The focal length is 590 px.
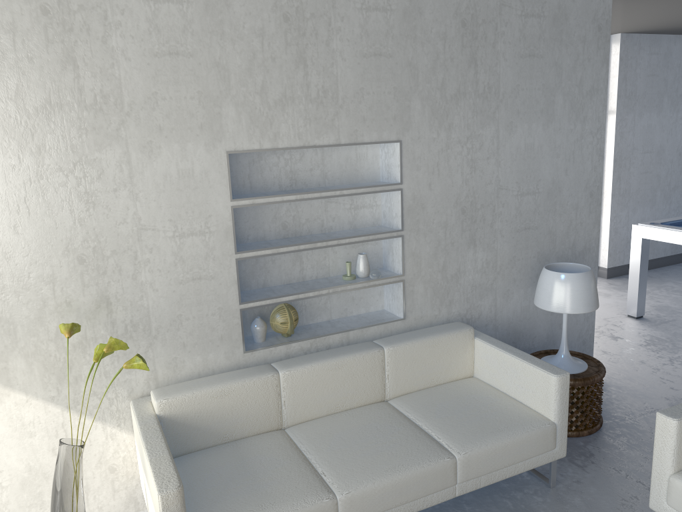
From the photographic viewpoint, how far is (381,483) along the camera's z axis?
7.81 ft

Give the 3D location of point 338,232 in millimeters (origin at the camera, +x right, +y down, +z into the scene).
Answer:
(-16, -129, 3233)

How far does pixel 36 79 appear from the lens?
2.33 m

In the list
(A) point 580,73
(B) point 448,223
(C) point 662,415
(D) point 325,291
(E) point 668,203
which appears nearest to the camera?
(C) point 662,415

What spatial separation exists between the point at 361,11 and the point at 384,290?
4.98 feet

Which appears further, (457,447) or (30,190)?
(457,447)

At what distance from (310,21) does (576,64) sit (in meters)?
1.72

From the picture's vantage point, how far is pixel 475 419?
9.16 feet

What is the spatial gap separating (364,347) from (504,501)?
975 mm

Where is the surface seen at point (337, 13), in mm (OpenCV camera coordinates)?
(-17, -1153, 2814)

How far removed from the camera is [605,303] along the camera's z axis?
219 inches

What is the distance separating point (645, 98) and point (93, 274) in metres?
5.78

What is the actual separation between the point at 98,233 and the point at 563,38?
9.05ft

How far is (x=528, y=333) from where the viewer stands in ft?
12.3

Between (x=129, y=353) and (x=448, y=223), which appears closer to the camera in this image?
(x=129, y=353)

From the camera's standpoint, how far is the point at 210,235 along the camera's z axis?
2.74m

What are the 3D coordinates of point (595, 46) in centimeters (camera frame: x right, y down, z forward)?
(153, -126, 355)

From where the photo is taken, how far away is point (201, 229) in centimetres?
272

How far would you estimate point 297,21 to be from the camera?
2737 mm

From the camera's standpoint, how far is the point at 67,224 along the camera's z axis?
247 cm

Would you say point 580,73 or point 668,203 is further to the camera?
point 668,203

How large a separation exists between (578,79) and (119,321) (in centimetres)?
291

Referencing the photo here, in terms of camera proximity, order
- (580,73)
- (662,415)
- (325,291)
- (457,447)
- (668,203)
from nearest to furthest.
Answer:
1. (662,415)
2. (457,447)
3. (325,291)
4. (580,73)
5. (668,203)
